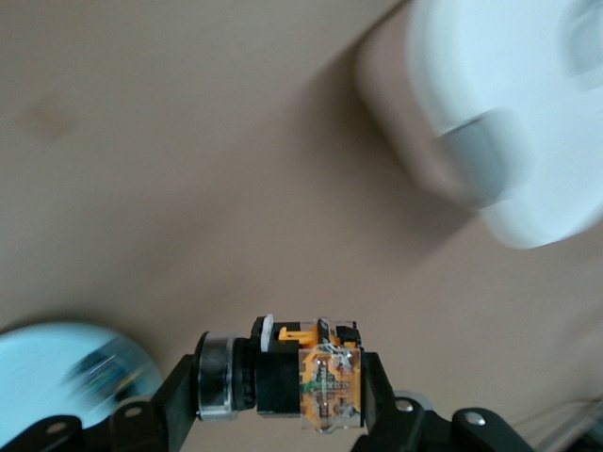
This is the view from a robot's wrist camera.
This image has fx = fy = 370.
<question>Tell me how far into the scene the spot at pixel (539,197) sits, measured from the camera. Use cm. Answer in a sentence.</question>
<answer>In camera coordinates, the spot at pixel (539,197) has a depth of 27.9 cm.</answer>
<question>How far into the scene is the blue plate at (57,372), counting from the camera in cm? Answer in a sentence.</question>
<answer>Relative to the camera, the blue plate at (57,372) sits at a depth of 35.4 cm.</answer>
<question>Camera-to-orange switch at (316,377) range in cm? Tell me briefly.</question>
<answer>The orange switch at (316,377) sits 13.7 cm from the camera.</answer>
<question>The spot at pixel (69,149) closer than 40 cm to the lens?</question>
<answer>Yes.</answer>
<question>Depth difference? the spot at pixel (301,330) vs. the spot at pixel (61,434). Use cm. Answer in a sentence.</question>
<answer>The spot at pixel (301,330) sits deeper in the scene than the spot at pixel (61,434), by 5.1 cm.</answer>
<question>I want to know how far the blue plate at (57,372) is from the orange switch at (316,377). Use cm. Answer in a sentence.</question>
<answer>A straight line from the blue plate at (57,372) to the orange switch at (316,377) would be 33.9 cm long.</answer>
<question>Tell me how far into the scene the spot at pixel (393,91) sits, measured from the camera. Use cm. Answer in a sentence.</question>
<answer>The estimated depth of the spot at pixel (393,91) from the camera is 26.6 cm.</answer>
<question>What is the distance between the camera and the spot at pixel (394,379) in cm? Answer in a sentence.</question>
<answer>As far as I can tell, the spot at pixel (394,379) is 49.0 cm from the camera.</answer>
